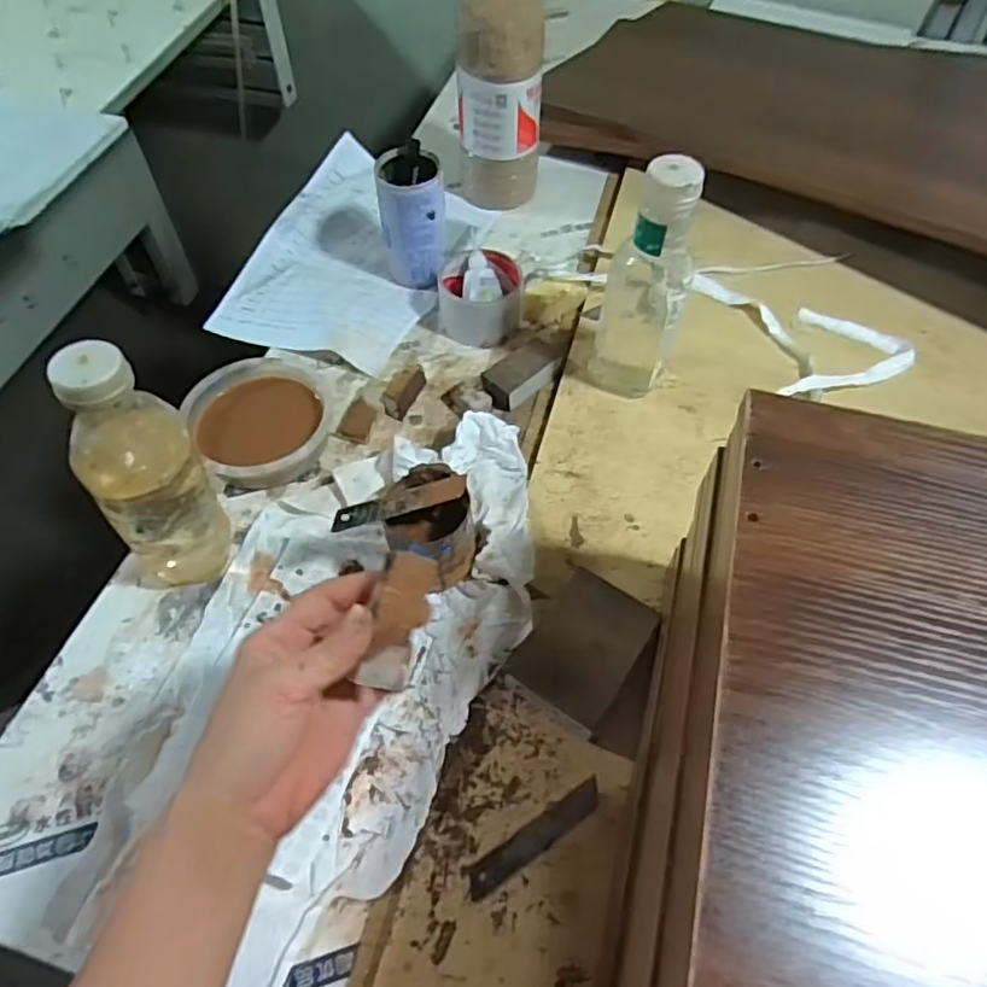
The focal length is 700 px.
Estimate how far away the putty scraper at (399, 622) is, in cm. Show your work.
Endpoints: (418, 554), (373, 689)
Actual size ~ 7.3 cm
Size in pixels = sqrt((418 - 373)**2 + (689 - 554)**2) = 142 px
Depth = focal length * actual size / size in pixels = 700 * 7.3 / 142 = 36.0 cm
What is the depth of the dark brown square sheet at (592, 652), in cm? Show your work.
Endpoints: (508, 661), (639, 739)
Actual size ~ 10.6 cm
Size in pixels = sqrt((639 - 508)**2 + (739 - 661)**2) = 152 px
Depth = focal length * actual size / size in pixels = 700 * 10.6 / 152 = 48.8 cm
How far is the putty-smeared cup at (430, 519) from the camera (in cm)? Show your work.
Endpoints: (440, 463), (441, 590)
Actual size ~ 9.6 cm
Size in pixels = sqrt((441 - 440)**2 + (590 - 463)**2) = 127 px
Depth = focal length * actual size / size in pixels = 700 * 9.6 / 127 = 52.9 cm
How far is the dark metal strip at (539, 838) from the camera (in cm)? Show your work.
Endpoints: (468, 888), (598, 791)
Actual size ~ 10.1 cm
Size in pixels = sqrt((598 - 468)**2 + (888 - 791)**2) = 162 px
Depth = focal length * actual size / size in pixels = 700 * 10.1 / 162 = 43.6 cm
